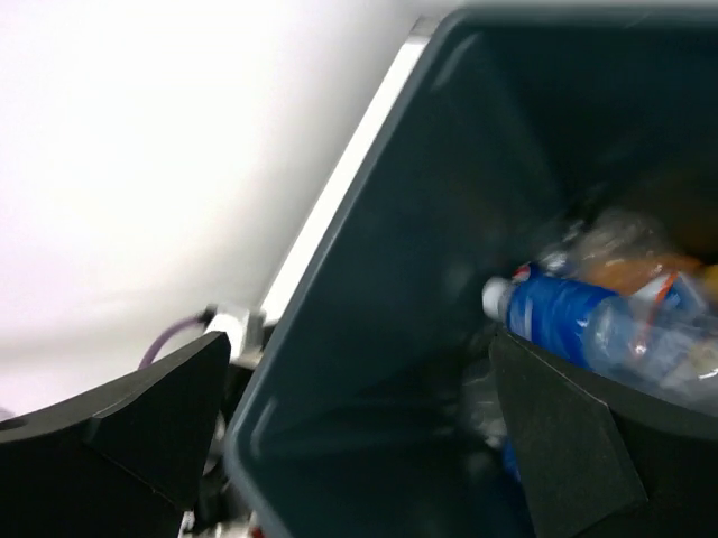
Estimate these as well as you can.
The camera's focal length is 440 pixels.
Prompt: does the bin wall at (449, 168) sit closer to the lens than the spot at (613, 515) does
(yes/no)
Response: No

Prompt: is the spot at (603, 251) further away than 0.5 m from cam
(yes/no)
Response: No

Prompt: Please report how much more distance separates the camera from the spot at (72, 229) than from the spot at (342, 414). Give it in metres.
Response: 0.311

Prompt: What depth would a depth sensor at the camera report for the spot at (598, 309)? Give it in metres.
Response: 0.321

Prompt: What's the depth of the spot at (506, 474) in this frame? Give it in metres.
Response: 0.420

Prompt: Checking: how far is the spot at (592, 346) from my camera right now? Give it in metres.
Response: 0.312

